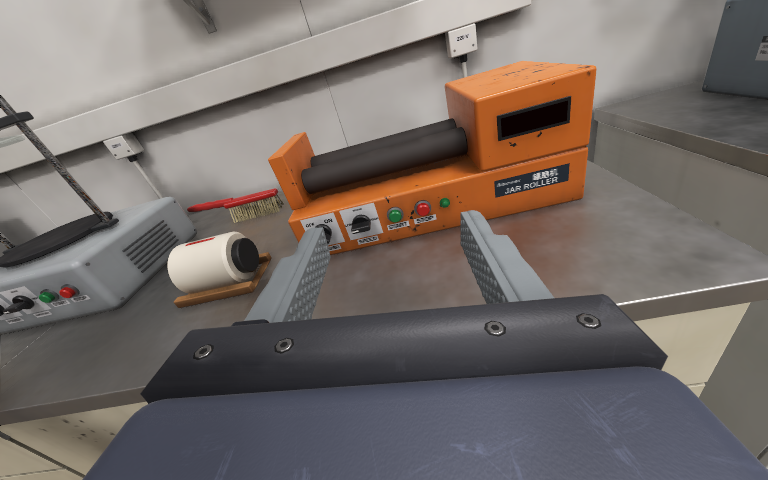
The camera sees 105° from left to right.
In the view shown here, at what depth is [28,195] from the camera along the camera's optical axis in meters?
1.041

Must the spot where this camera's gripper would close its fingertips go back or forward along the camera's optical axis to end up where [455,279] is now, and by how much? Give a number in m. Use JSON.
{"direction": "forward", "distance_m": 0.270}

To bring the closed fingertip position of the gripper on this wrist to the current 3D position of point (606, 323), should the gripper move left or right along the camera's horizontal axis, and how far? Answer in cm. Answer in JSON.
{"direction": "right", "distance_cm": 4.5}

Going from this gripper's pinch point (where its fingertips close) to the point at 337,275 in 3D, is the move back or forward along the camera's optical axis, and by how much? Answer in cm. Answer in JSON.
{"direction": "forward", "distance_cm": 35.6}

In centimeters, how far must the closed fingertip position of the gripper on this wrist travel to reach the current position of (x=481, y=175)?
37.7

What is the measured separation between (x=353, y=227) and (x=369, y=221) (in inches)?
1.24

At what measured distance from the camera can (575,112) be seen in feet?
1.432

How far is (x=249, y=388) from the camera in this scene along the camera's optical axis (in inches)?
2.49

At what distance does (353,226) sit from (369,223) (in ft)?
0.094

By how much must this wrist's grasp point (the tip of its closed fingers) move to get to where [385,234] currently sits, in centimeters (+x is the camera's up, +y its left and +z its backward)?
(0.8, 0.2, -38.7)

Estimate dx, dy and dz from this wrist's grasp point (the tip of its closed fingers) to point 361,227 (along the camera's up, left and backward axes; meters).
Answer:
(0.019, 0.044, -0.346)

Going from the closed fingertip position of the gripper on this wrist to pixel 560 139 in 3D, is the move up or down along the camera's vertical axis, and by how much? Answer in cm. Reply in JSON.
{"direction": "up", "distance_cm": 15.3}

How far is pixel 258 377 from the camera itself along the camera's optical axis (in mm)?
65

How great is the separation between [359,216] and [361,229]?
0.026 m

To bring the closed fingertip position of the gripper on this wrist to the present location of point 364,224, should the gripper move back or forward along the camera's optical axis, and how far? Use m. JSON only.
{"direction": "forward", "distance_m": 0.350}

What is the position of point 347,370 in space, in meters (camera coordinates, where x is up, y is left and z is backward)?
(-0.028, 0.008, -0.063)

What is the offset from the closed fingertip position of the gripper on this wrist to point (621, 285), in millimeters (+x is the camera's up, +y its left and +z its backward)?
(-57, -278, -187)

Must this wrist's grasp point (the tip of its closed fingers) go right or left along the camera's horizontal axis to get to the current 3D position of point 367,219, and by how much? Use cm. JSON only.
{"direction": "left", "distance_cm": 3.4}

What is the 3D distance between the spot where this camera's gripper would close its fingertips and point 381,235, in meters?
0.389

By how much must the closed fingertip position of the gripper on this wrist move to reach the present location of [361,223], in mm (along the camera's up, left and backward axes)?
(26, 45, -356)
